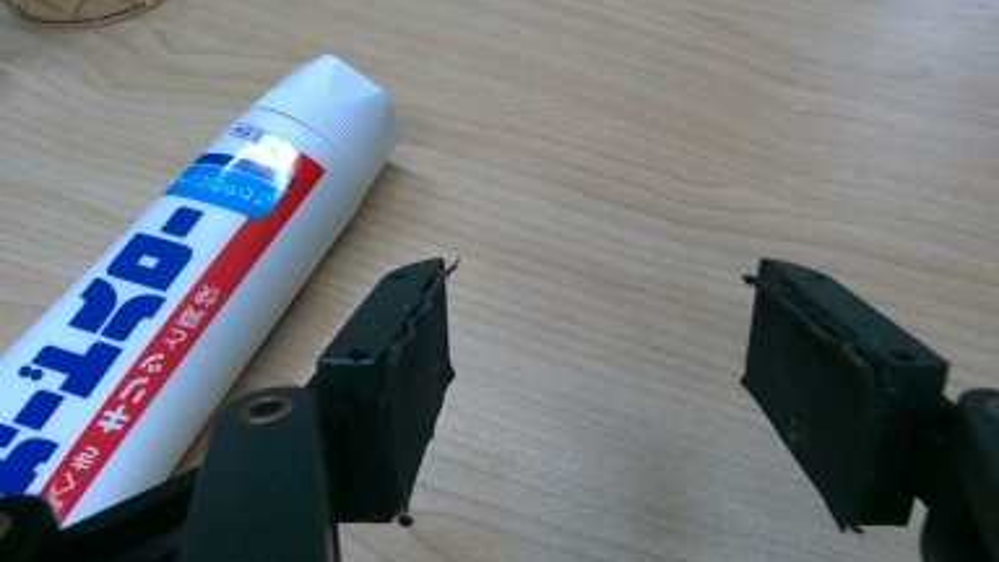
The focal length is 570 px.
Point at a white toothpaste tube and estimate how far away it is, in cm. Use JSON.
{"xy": [196, 290], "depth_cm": 13.0}
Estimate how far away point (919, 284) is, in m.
0.17
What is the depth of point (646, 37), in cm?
23.5
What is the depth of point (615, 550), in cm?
12.8
